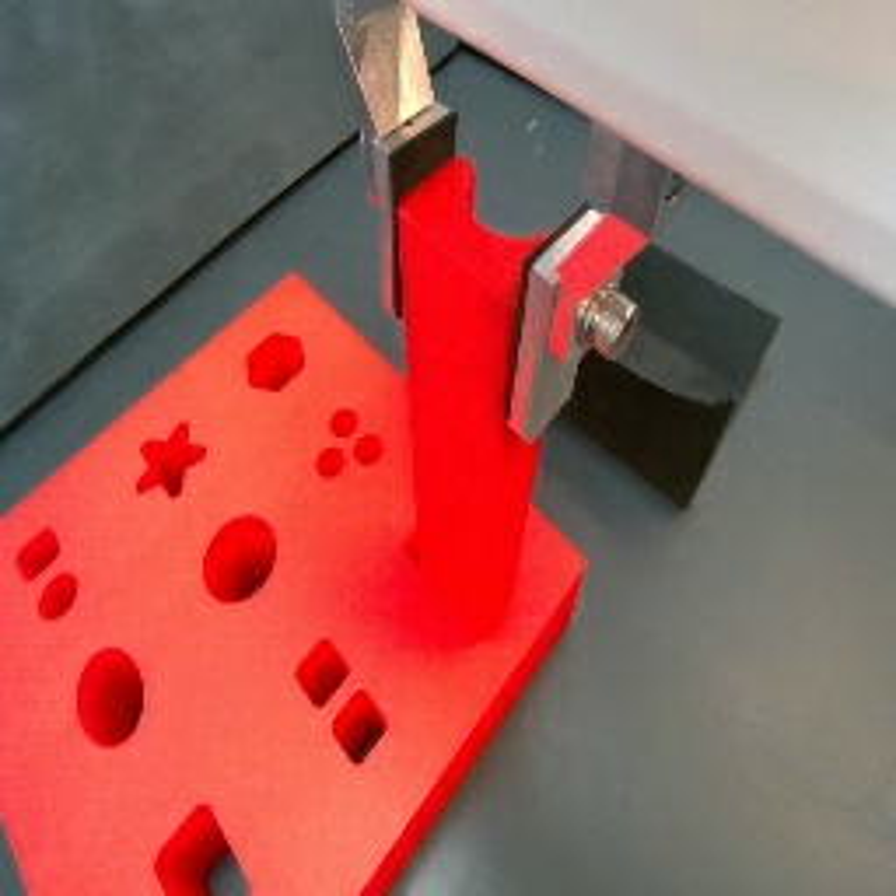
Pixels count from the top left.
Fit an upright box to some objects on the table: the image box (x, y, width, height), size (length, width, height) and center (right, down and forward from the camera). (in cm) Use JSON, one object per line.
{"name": "black block", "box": [564, 245, 213, 263], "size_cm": [10.9, 9.1, 6.3], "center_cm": [13.3, -4.5, 32.9]}

